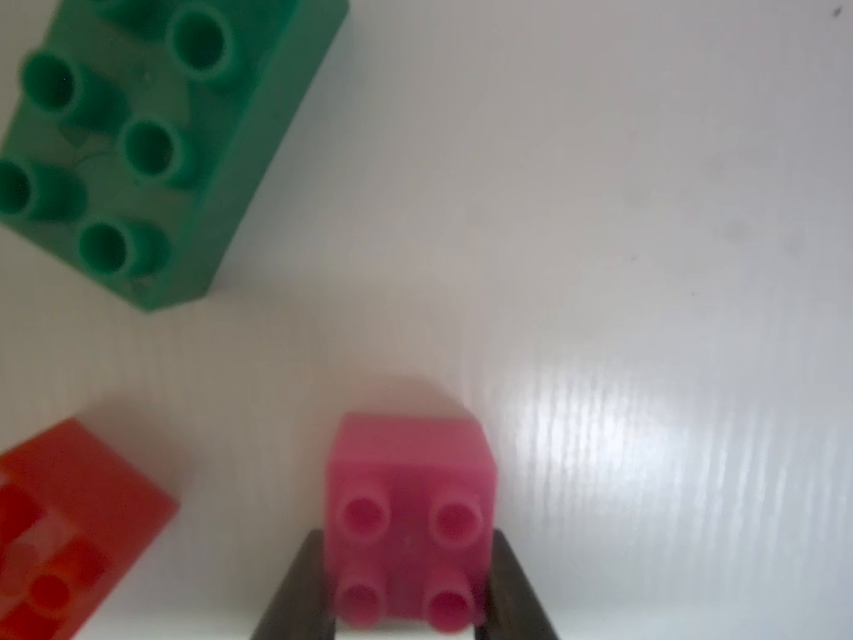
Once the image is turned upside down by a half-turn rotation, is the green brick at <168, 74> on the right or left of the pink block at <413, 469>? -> right
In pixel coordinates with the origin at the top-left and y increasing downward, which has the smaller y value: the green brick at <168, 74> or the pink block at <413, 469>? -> the green brick
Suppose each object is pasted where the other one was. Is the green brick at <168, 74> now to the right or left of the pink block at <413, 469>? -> right
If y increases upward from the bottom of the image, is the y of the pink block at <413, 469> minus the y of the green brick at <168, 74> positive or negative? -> negative
